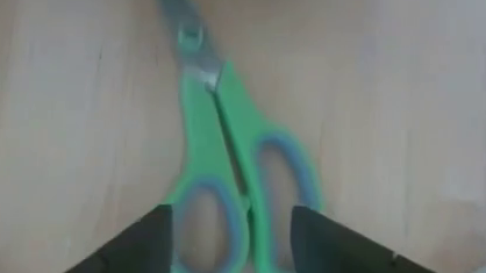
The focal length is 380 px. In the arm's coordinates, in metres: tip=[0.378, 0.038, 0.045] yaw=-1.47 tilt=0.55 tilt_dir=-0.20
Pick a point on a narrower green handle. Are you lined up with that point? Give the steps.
Narrower green handle: pixel (208, 175)
Going straight down, the gripper lands at: (202, 236)
Gap right in the picture ≈ 0.002 m
Gap up in the picture ≈ 0.024 m
Picture right, in the arm's axes = (cos(yaw), sin(yaw)) = (cos(-1.47), sin(-1.47)) = (0.101, -0.995)
Picture up, in the arm's axes = (-sin(yaw), cos(yaw)) = (0.995, 0.101)
Move = gap right × picture right + gap up × picture up = 0.002 × (0.101, -0.995) + 0.024 × (0.995, 0.101) = (0.024, 0.000) m
Target = tip + move = (0.378, 0.038) + (0.024, 0.000) = (0.402, 0.038) m
Length of the move = √(0.024² + 0.000²) = 0.024 m
Lined up (within 0.02 m)? 0.024 ≥ 0.02, so no
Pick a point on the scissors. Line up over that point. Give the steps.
Scissors: pixel (223, 119)
Going straight down, the gripper lands at: (202, 236)
Gap right in the picture ≈ 0.009 m
Gap up in the picture ≈ 0.048 m
Picture right, in the arm's axes = (cos(yaw), sin(yaw)) = (cos(-1.47), sin(-1.47)) = (0.101, -0.995)
Picture up, in the arm's axes = (-sin(yaw), cos(yaw)) = (0.995, 0.101)
Move = gap right × picture right + gap up × picture up = 0.009 × (0.101, -0.995) + 0.048 × (0.995, 0.101) = (0.049, -0.004) m
Target = tip + move = (0.378, 0.038) + (0.049, -0.004) = (0.427, 0.034) m
Length of the move = √(0.049² + (-0.004)²) = 0.049 m
Lined up before the move (within 0.02 m)? 0.049 ≥ 0.02, so no
